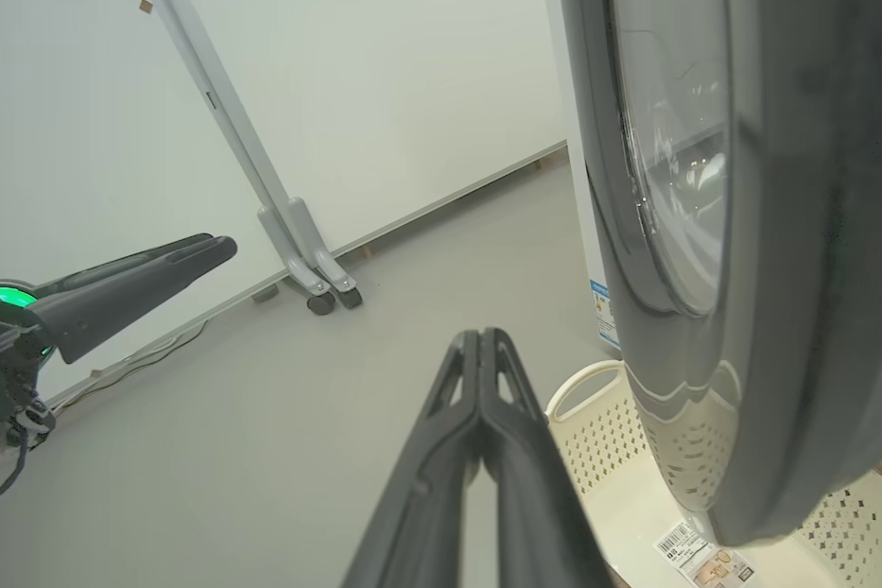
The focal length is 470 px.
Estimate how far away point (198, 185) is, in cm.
99.4
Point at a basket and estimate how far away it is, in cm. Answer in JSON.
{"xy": [837, 571], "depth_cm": 41.4}
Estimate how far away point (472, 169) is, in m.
1.264
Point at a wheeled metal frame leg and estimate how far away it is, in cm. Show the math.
Position in the image: (319, 259)
Edge pixels: (287, 203), (353, 306)
Size in the image = sqrt((353 - 287)^2 + (306 - 203)^2) = 122 px
Physical size ≈ 28.9 cm
Distance = focal length * physical size / size in the image = 470 * 28.9 / 122 = 111.3 cm
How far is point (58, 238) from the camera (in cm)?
87.2
